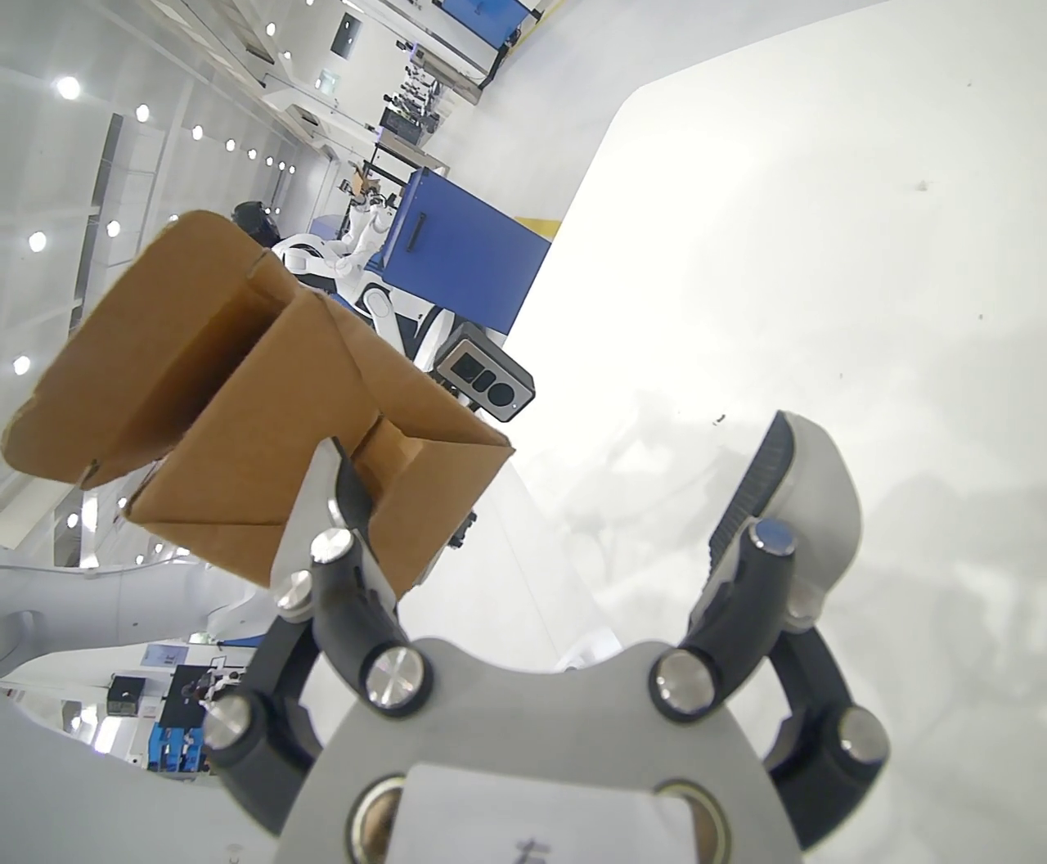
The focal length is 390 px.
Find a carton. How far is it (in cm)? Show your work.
Position in the image: (246, 392)
Endpoints: (180, 546), (353, 313)
Span in the image = sqrt((353 - 180)**2 + (546 - 313)**2) = 290 px
True span ~ 8.4 cm
Depth = focal length * true span / span in the image = 390 * 8.4 / 290 = 11.3 cm
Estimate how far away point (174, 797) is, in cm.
28.5
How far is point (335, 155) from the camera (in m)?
5.161
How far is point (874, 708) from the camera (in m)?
0.195
